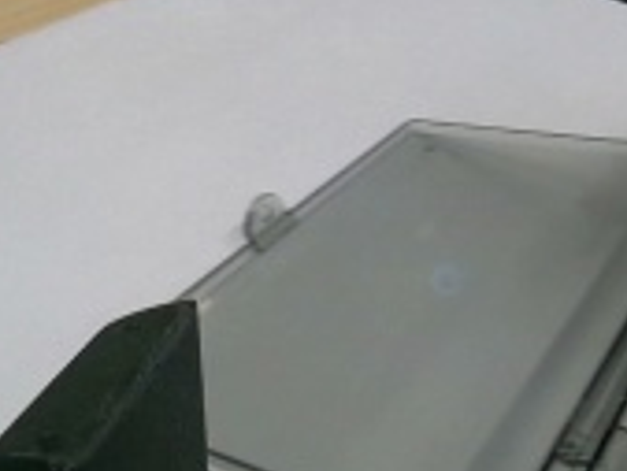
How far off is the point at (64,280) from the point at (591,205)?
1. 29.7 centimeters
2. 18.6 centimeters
2
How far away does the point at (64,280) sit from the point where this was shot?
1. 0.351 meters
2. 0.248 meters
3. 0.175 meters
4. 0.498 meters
2
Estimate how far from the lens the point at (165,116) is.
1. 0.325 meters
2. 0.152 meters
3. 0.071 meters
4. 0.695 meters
1
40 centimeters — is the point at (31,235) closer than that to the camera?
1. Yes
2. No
1
